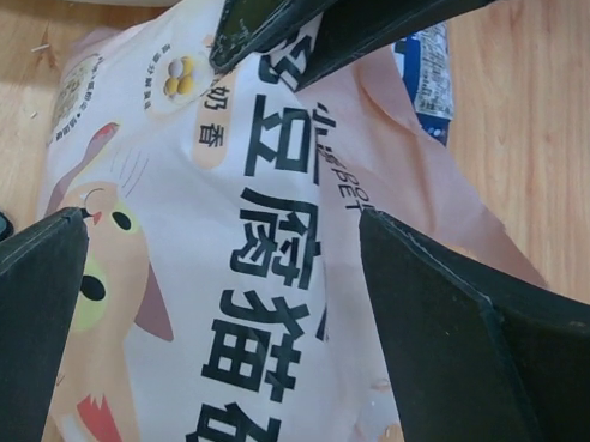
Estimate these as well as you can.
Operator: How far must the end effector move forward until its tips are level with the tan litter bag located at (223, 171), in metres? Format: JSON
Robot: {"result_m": 0.018}
